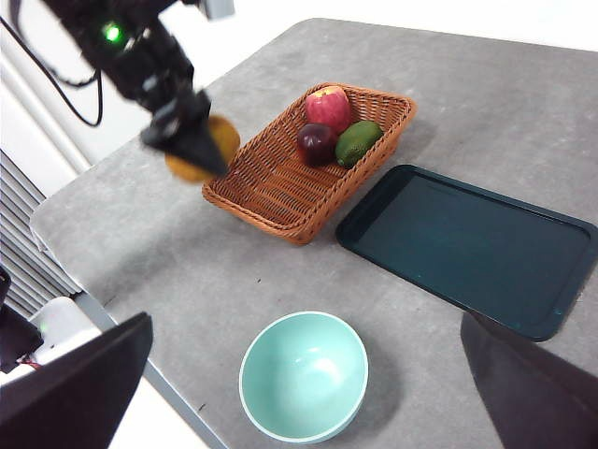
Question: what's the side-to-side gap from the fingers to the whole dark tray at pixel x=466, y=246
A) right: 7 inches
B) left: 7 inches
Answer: A

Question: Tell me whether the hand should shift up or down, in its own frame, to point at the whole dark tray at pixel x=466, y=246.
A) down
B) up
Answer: A

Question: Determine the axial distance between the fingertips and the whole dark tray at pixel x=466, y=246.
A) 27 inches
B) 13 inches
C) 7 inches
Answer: B

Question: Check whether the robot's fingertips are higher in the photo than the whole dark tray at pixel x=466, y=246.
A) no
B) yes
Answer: A

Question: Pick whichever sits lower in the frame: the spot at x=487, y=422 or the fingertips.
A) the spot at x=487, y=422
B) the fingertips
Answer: A

